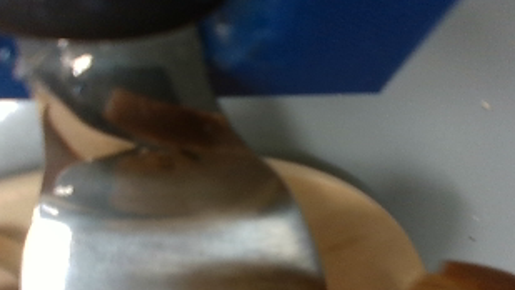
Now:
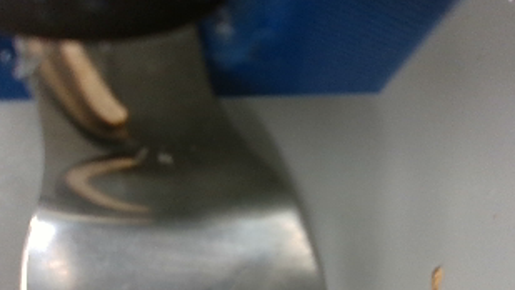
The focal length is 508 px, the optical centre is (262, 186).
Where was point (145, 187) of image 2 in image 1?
moved
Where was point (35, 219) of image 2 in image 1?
moved
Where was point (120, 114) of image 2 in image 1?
moved
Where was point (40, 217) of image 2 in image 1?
moved
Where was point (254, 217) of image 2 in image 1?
moved
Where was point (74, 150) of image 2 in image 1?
moved
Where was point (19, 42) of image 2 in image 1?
moved
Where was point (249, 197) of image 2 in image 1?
moved
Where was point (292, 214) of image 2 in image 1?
moved
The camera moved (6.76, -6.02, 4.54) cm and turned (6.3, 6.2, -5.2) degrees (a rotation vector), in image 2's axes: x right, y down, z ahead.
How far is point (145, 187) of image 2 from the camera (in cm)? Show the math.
Match in image 1: it moved, so can't triangulate
Estimated depth ≈ 8.0 cm
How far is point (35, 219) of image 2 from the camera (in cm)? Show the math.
Match in image 1: it moved, so can't triangulate
Estimated depth ≈ 7.9 cm
